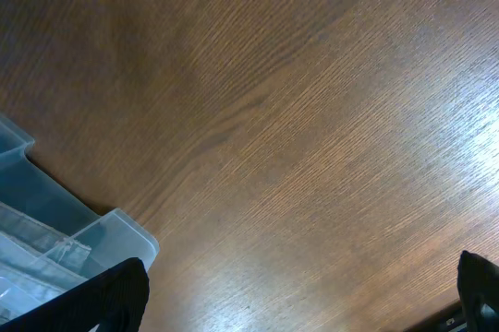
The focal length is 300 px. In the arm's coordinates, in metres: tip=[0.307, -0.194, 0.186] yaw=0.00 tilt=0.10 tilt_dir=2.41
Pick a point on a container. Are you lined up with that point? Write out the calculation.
Container: pixel (61, 243)
Where the gripper would land: (306, 128)
Gap right in the image ≈ -0.219 m
Gap up in the image ≈ -0.097 m
Image right, in the arm's axes = (cos(yaw), sin(yaw)) = (cos(0.00), sin(0.00)) = (1.000, 0.000)
Image up, in the arm's axes = (-sin(yaw), cos(yaw)) = (0.000, 1.000)
Move = gap right × image right + gap up × image up = -0.219 × (1.000, 0.000) + (-0.097) × (0.000, 1.000) = (-0.219, -0.097) m
Goal = tip + move = (0.307, -0.194) + (-0.219, -0.097) = (0.088, -0.291) m
Length of the move = √((-0.219)² + (-0.097)²) = 0.240 m
Lined up (within 0.02 m)? 0.240 ≥ 0.02, so no
